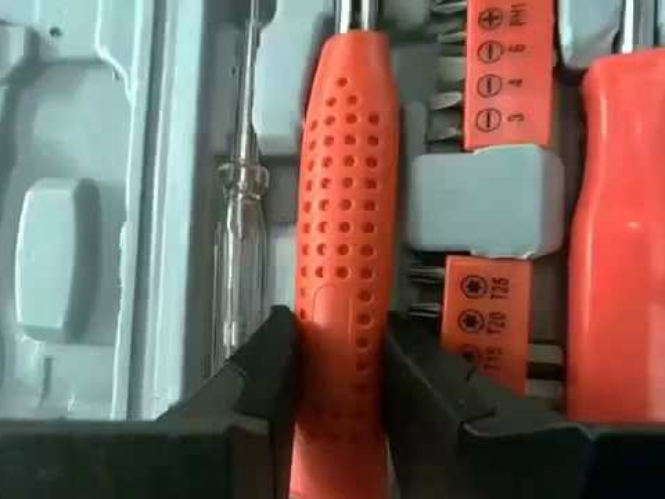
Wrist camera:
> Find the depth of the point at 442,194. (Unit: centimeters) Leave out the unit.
9.1
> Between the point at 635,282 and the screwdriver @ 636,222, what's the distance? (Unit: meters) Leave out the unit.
0.010
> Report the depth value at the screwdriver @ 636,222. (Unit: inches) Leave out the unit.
3.2
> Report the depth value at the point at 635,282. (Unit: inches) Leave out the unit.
3.2
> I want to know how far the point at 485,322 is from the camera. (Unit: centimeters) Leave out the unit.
8.7
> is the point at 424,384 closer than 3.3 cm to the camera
No
